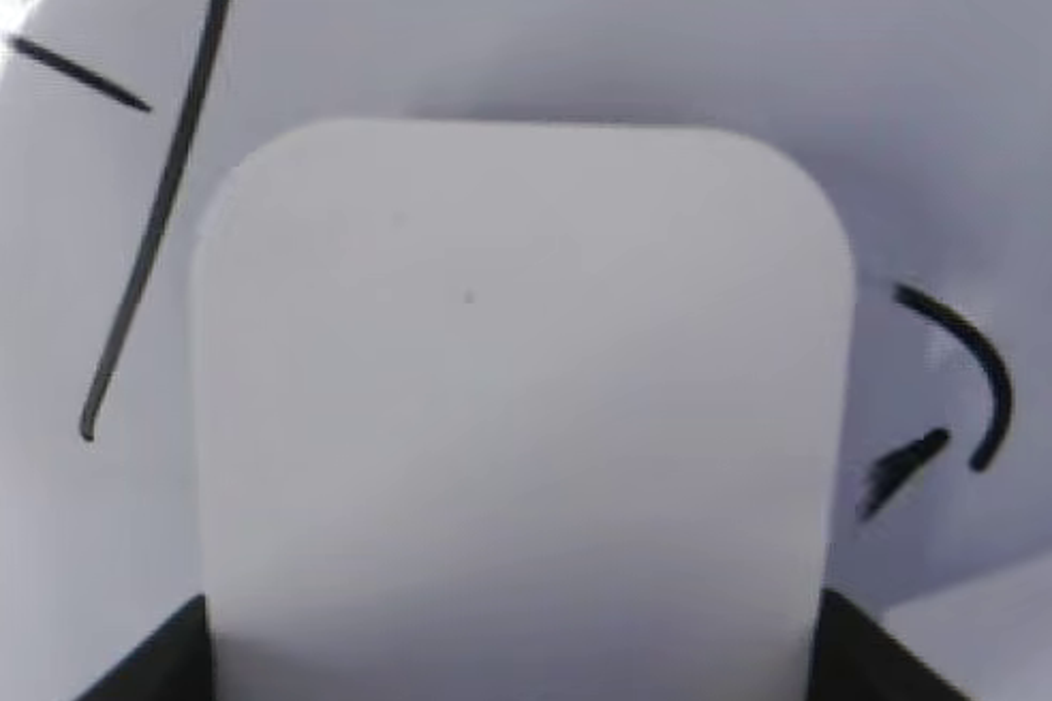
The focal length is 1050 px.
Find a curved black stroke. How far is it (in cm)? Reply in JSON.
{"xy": [999, 385], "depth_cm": 14.2}
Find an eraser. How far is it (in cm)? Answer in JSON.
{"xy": [514, 432], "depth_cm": 10.1}
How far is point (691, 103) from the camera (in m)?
0.136
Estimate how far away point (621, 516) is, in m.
0.103
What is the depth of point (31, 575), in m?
0.182
